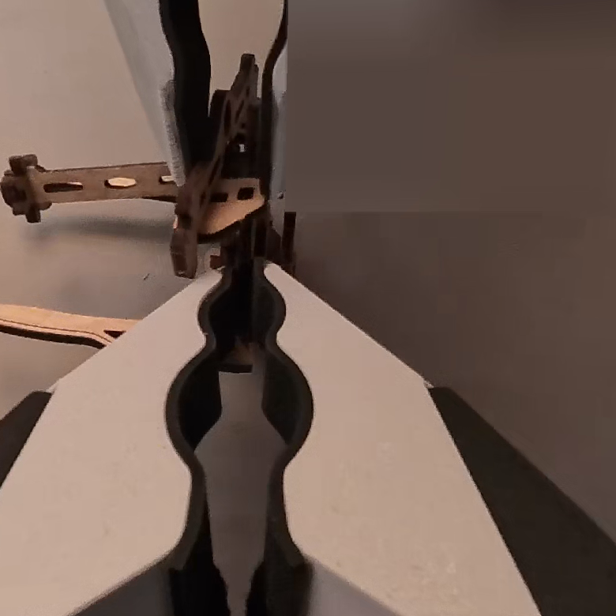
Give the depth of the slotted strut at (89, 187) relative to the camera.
15.6 centimeters
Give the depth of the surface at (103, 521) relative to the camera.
7.2 centimeters
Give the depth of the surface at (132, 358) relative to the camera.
10.0 centimeters
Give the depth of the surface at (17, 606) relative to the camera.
6.3 centimeters
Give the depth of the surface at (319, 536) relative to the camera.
7.3 centimeters
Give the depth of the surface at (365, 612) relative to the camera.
6.6 centimeters
